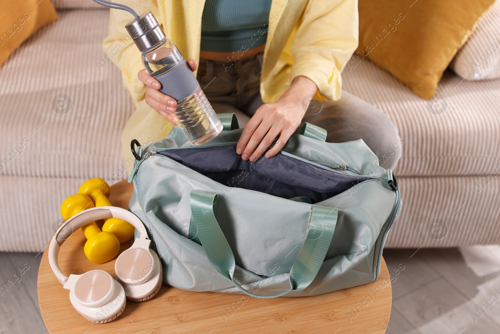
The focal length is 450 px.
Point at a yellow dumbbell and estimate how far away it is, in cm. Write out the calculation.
Position in the image: (91, 231)
Edge pixels: (69, 196), (109, 260)
Span in the image = √((109 − 69)² + (260 − 196)²) = 75 px
Actual span ≈ 12.8 cm
Depth = focal length × actual span / span in the image = 450 × 12.8 / 75 = 76.8 cm
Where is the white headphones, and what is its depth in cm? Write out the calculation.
Position in the image: (100, 283)
Edge pixels: (76, 214), (124, 308)
Span in the image = √((124 − 76)² + (308 − 214)²) = 106 px
Actual span ≈ 16.6 cm
Depth = focal length × actual span / span in the image = 450 × 16.6 / 106 = 70.5 cm
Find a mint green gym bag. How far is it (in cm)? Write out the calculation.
Position in the image: (265, 212)
Edge pixels: (131, 204), (393, 222)
Span in the image = √((393 − 131)² + (222 − 204)²) = 263 px
Actual span ≈ 42.6 cm
Depth = focal length × actual span / span in the image = 450 × 42.6 / 263 = 72.9 cm
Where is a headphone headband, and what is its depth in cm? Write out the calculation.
Position in the image: (83, 221)
Edge pixels: (48, 251), (127, 210)
Span in the image = √((127 − 48)² + (251 − 210)²) = 89 px
Actual span ≈ 15.4 cm
Depth = focal length × actual span / span in the image = 450 × 15.4 / 89 = 77.9 cm
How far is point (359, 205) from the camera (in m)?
0.713
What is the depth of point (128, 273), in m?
0.711
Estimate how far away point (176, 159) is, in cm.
78.8
